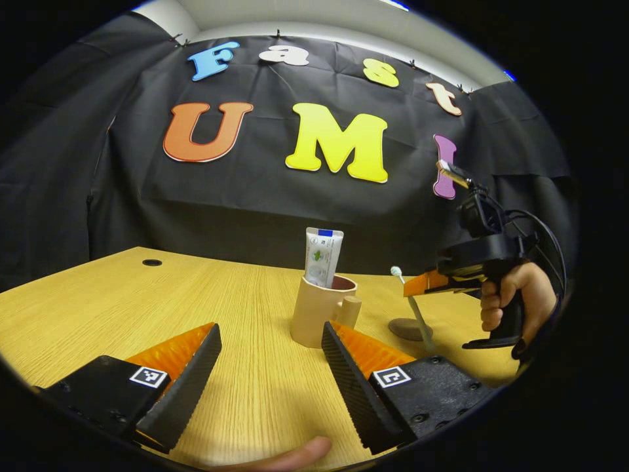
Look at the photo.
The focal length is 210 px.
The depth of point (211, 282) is 39 cm.
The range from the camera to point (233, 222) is 56 cm.
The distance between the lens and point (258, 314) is 30 cm.
